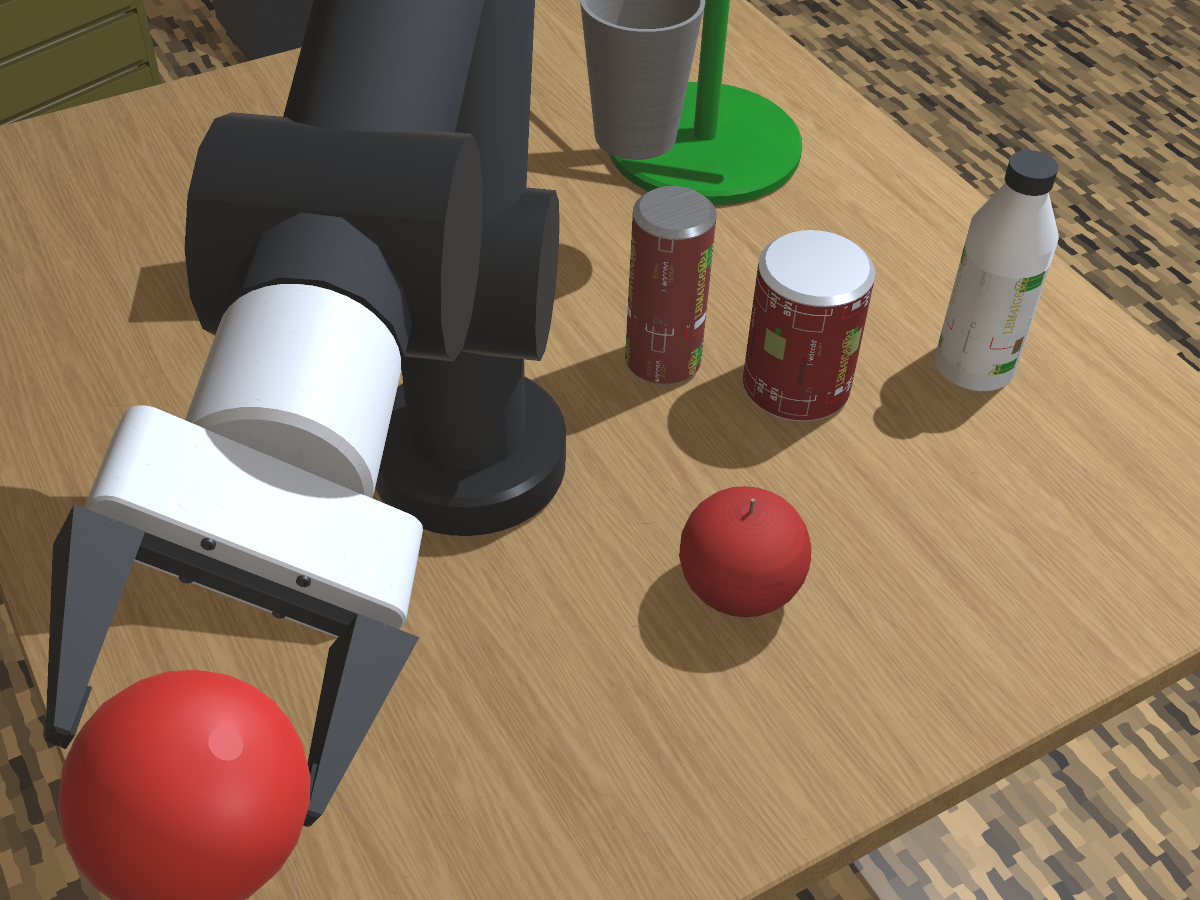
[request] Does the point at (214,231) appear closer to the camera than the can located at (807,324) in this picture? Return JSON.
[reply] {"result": true}
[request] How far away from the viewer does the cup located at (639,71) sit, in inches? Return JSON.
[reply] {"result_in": 36.8}
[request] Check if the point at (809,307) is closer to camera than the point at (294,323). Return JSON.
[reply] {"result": false}
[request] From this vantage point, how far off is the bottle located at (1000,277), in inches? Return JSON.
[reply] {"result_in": 36.4}
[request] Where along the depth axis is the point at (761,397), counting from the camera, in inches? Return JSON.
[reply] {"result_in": 38.0}
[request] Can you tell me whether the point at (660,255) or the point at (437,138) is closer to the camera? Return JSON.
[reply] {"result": "point at (437,138)"}
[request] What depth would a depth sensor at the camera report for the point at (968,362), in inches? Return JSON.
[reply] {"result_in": 38.6}
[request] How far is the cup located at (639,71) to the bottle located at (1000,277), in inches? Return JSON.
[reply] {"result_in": 10.5}
